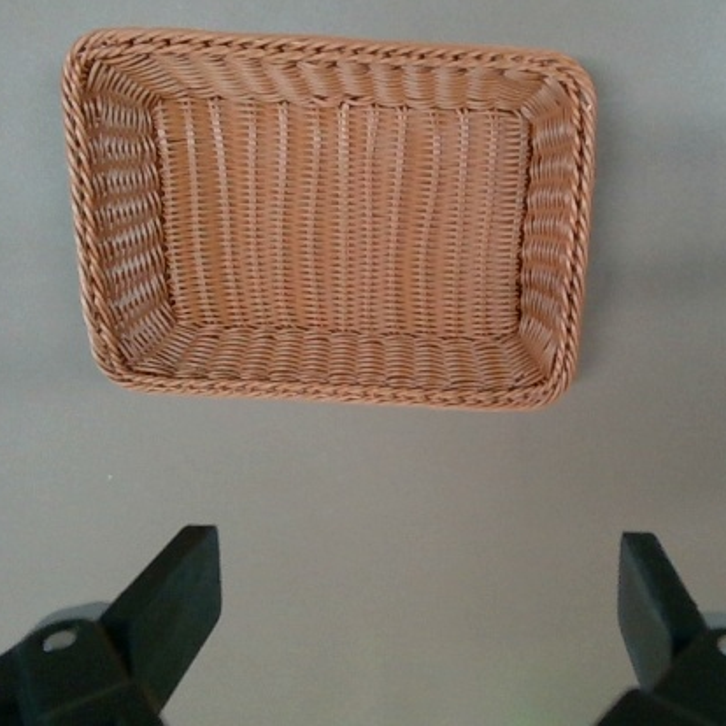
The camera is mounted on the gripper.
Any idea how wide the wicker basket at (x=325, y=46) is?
Probably around 24.4 centimeters.
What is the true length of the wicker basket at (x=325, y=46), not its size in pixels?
I make the wicker basket at (x=325, y=46) about 34.7 centimeters.
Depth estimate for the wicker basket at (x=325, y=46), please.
About 43.2 centimeters.
